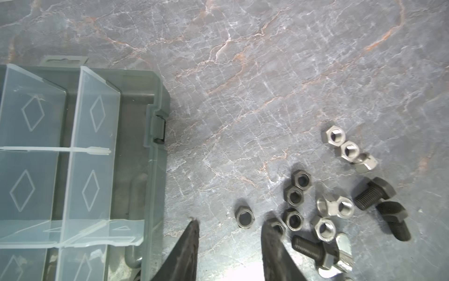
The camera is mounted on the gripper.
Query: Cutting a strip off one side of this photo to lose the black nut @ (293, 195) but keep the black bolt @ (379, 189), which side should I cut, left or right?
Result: left
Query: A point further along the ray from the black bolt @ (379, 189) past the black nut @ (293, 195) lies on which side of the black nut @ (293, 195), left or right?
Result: left
